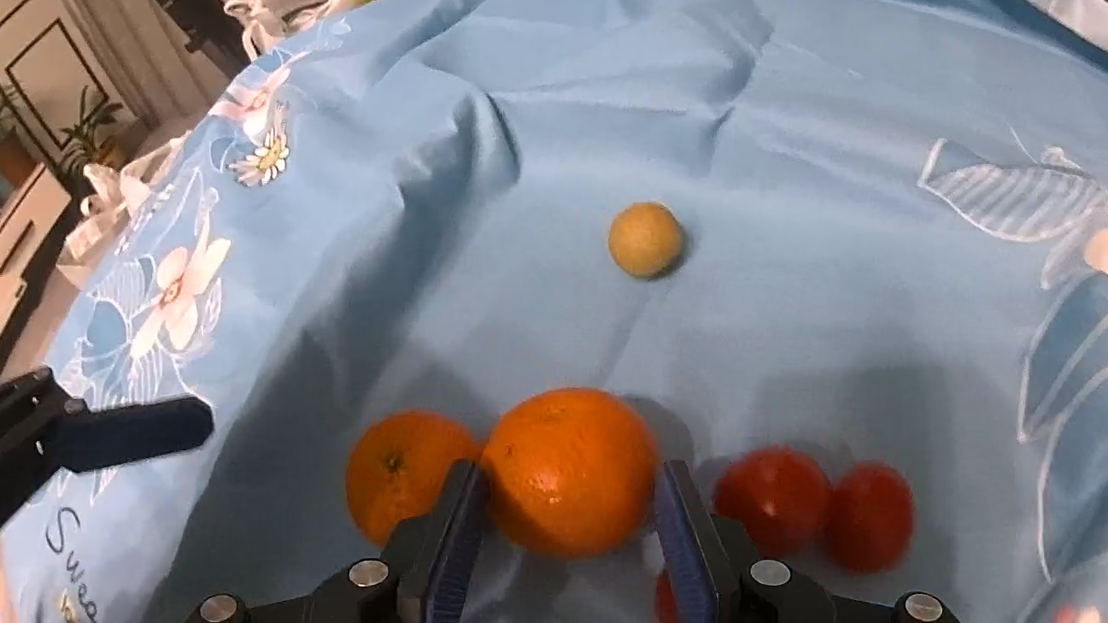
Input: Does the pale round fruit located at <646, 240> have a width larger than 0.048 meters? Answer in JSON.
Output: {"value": false}
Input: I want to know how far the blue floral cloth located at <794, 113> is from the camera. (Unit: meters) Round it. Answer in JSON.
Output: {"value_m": 0.18}
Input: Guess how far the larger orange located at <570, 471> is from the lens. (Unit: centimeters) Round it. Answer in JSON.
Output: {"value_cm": 12}
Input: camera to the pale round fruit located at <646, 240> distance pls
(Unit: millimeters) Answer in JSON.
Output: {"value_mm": 176}
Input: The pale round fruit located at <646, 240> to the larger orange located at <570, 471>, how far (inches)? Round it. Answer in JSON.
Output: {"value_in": 4}
